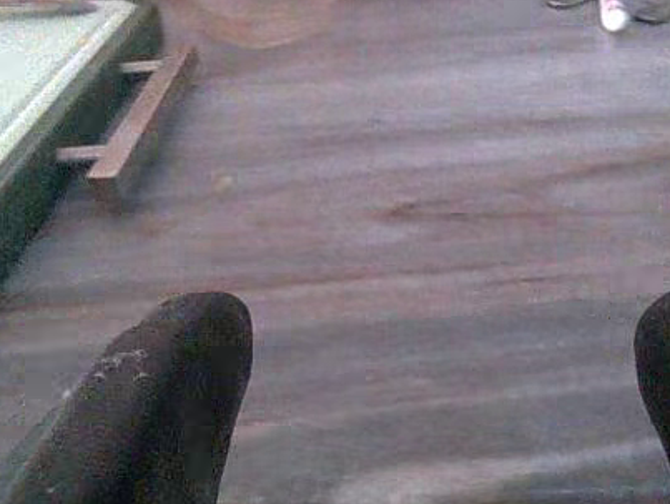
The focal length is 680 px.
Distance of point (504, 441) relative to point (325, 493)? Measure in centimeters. 4.4 centimeters.
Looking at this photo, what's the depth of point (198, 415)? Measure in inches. 3.2 inches.
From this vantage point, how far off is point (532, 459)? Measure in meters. 0.153 meters.
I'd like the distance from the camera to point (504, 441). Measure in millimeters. 158 millimeters.
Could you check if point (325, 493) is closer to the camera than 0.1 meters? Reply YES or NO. NO.
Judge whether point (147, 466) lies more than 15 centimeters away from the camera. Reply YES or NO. NO.
